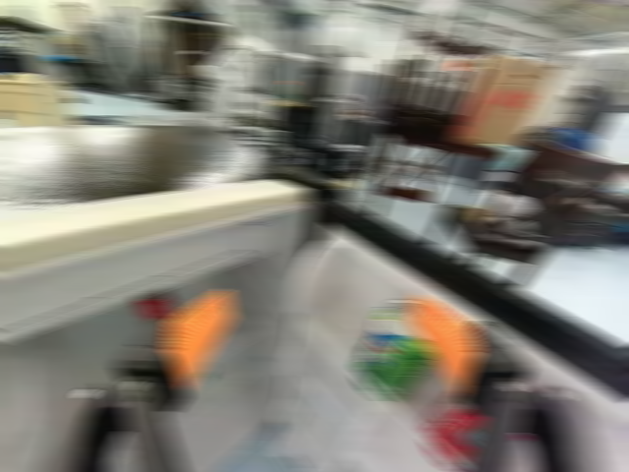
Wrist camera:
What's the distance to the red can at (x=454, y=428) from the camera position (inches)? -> 8.9 inches
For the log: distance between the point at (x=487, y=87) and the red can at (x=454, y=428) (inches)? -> 101.2 inches
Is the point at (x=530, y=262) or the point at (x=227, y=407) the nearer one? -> the point at (x=227, y=407)
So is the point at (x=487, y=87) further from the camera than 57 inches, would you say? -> yes
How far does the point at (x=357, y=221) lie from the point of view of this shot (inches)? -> 11.7 inches
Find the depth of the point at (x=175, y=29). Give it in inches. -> 156.8 inches
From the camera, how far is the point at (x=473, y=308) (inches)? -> 9.0 inches
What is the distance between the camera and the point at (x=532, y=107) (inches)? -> 74.8 inches
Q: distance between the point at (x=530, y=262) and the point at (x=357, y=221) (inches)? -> 54.9 inches
